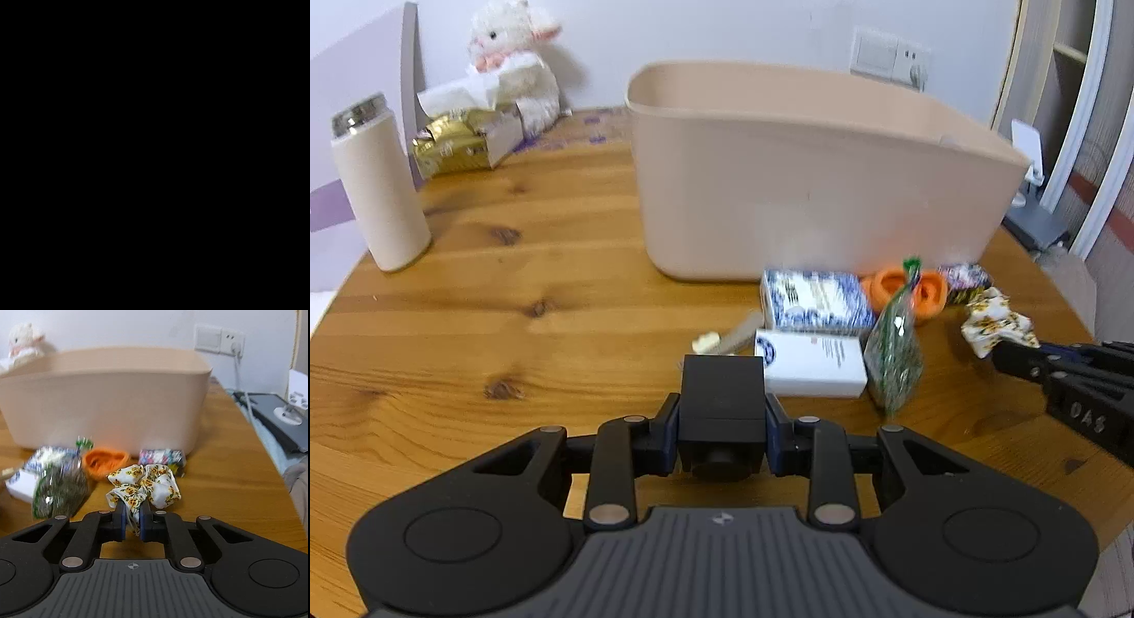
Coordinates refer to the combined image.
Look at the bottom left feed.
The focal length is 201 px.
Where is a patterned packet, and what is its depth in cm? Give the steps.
Position in the image: (161, 457)
Endpoints: (139, 456), (184, 464)
Apparent size = √((184 - 139)² + (464 - 456)²) = 46 px
Actual size ≈ 5.2 cm
Distance = focal length × actual size / apparent size = 201 × 5.2 / 46 = 22.7 cm
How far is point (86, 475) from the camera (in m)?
0.208
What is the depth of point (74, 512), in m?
0.189
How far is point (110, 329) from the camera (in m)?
0.564
